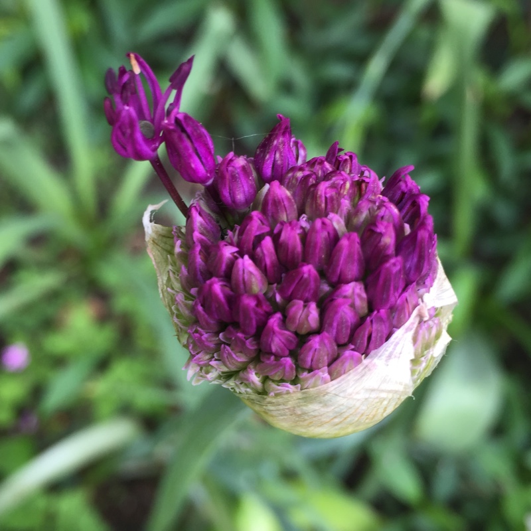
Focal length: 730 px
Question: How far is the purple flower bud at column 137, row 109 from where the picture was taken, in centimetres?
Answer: 9.5 cm

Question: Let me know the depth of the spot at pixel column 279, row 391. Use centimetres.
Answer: 9.2 cm

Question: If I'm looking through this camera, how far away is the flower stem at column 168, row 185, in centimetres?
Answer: 9.7 cm

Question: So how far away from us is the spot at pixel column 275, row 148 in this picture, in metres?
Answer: 0.095 m

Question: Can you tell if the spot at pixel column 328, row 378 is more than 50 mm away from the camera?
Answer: Yes

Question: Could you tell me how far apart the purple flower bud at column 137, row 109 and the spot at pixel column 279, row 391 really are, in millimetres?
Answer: 41 mm

